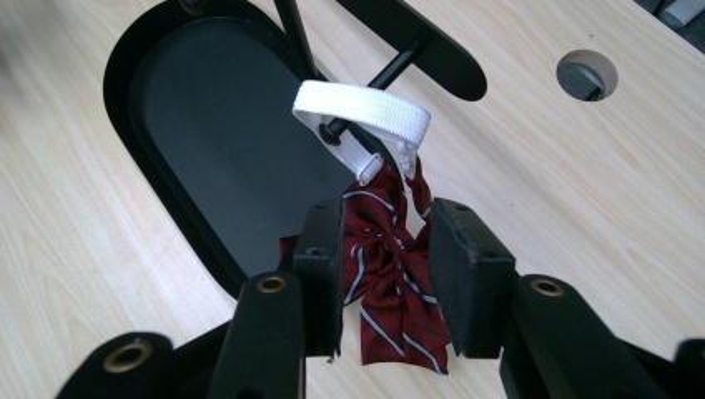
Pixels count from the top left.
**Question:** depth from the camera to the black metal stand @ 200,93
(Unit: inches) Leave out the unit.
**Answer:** 12.5

